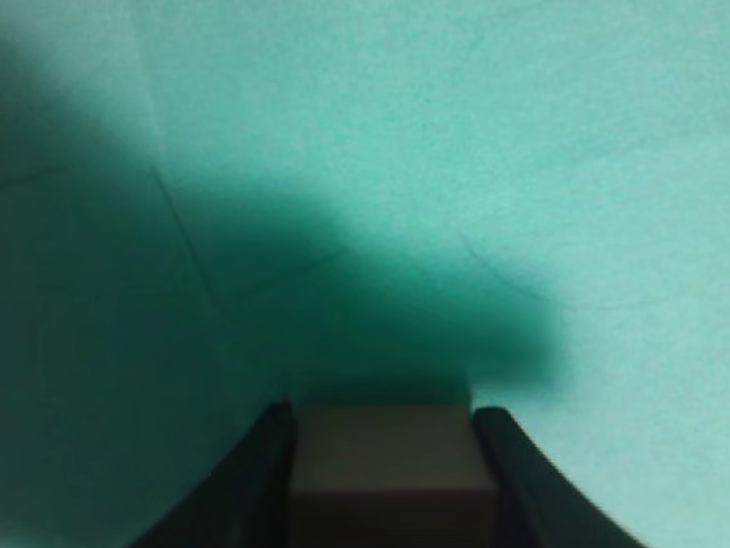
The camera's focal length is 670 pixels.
Would you say the spot at pixel x=123, y=100 lies more than 0.2 m from where the camera is? No
Work out how far the spot at pixel x=697, y=500 is from the camera's viewpoint. Answer in a sentence. The picture puts the spot at pixel x=697, y=500 at a depth of 0.133 m.
So how far away from us is the spot at pixel x=631, y=126 in this picture? Answer in a sentence. The distance from the camera to the spot at pixel x=631, y=126 is 0.123 m.
Find the depth of the spot at pixel x=609, y=529. Answer in a sentence. The spot at pixel x=609, y=529 appears at a camera distance of 0.080 m.
What's the depth of the spot at pixel x=708, y=177 in this frame? Answer in a sentence. The picture puts the spot at pixel x=708, y=177 at a depth of 0.125 m.
